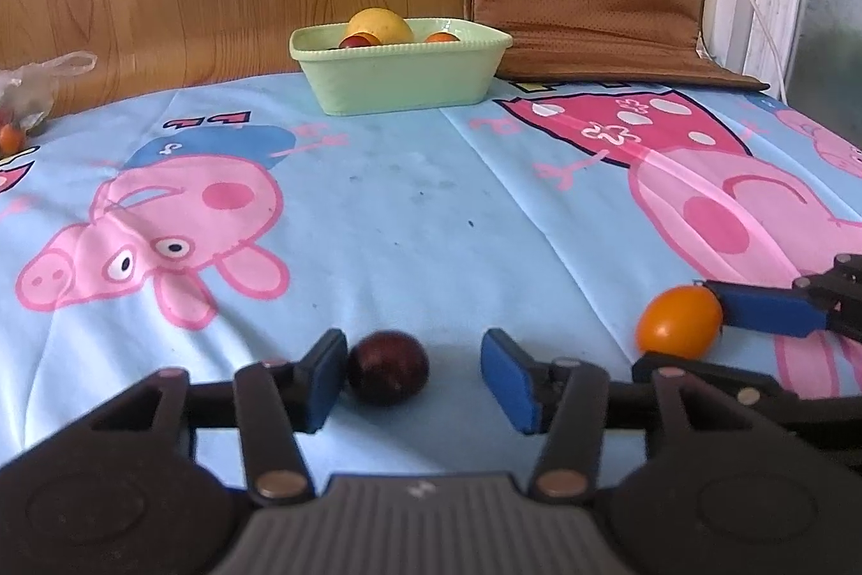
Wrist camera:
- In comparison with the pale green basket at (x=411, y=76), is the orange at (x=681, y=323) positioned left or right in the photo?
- right
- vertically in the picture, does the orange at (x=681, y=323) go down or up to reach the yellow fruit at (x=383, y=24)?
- up
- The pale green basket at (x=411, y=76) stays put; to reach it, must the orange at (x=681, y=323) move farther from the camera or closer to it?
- farther
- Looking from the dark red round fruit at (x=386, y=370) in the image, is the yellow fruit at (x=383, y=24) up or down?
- up
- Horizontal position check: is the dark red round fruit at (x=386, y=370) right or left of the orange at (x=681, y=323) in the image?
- left
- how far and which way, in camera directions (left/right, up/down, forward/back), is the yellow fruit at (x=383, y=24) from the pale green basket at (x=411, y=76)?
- 27 millimetres to the left, 71 millimetres up and 61 millimetres forward
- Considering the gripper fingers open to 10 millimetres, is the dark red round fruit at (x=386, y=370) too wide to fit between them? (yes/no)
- yes
